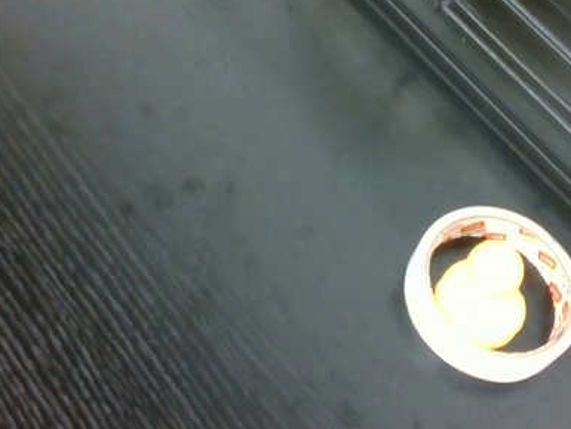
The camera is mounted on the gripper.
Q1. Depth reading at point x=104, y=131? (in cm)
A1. 49.0 cm.

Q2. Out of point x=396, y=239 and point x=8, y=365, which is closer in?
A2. Point x=8, y=365.

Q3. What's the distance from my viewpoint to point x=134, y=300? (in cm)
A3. 44.4 cm.

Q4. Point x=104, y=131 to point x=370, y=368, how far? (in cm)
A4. 18.9 cm.

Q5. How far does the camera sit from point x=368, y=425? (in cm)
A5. 43.0 cm.

